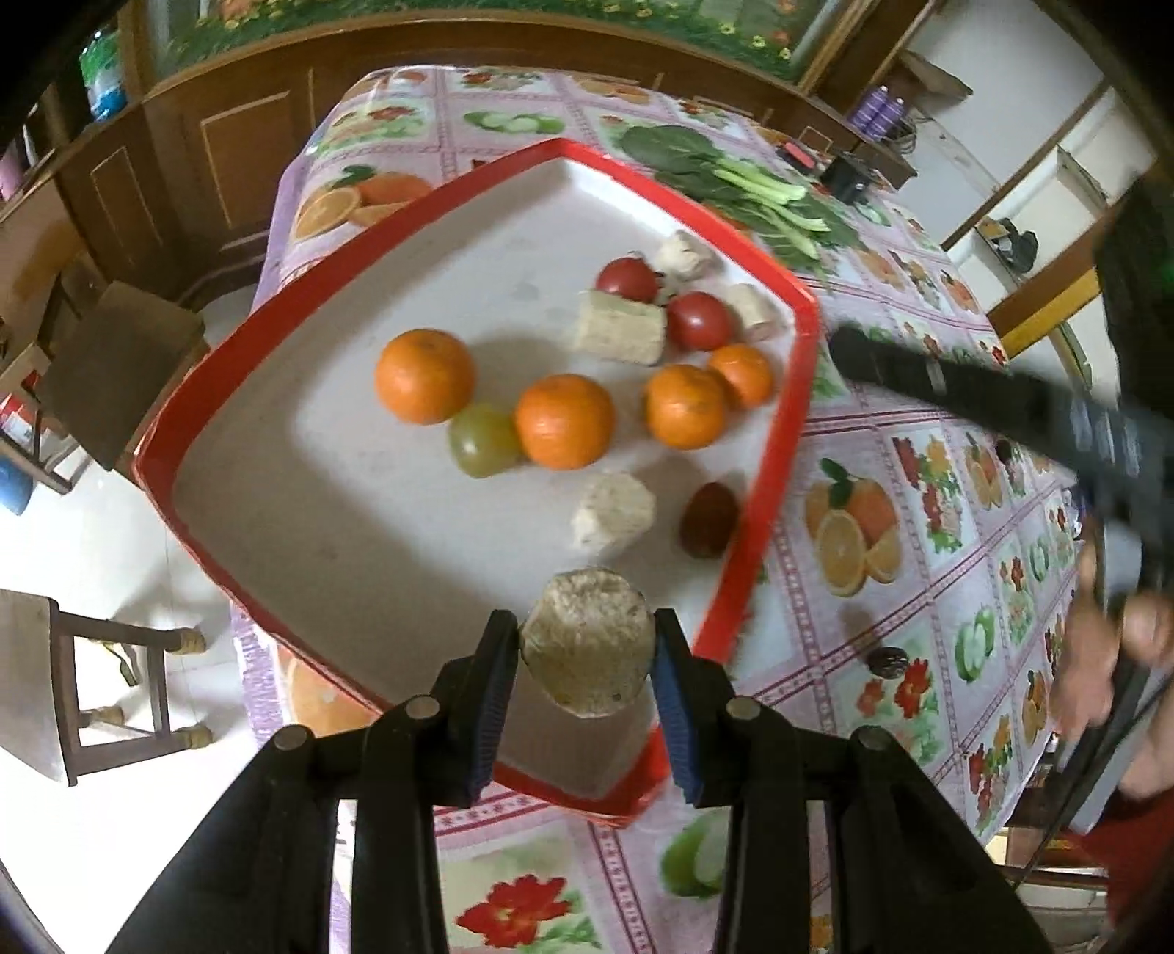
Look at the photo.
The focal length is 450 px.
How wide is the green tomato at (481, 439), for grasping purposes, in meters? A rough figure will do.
Somewhere near 0.02 meters.

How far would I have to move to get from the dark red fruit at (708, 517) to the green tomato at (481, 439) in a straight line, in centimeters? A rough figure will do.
Looks like 9 centimeters.

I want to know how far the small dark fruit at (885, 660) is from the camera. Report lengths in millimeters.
Somewhere near 185 millimeters.

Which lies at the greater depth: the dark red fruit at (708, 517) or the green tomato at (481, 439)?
The dark red fruit, it's more distant.

